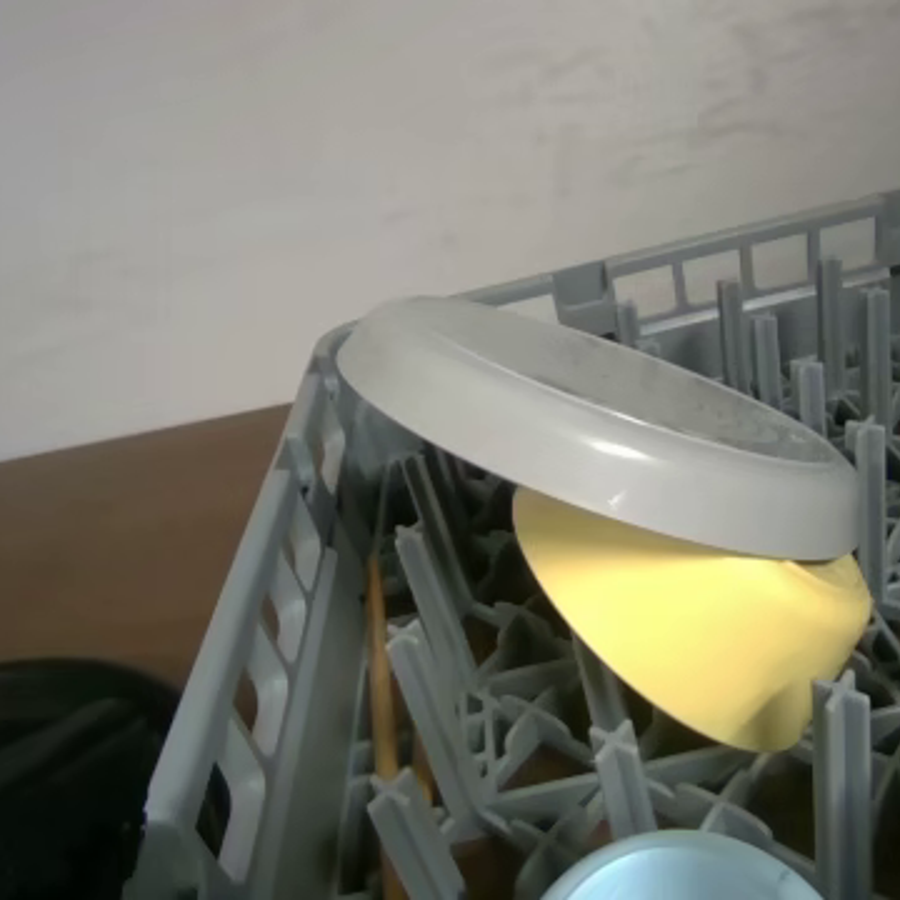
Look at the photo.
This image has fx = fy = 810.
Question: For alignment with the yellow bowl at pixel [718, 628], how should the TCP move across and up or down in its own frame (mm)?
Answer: 49 mm to the right, 60 mm down.

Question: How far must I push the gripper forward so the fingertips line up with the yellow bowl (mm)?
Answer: About 103 mm.

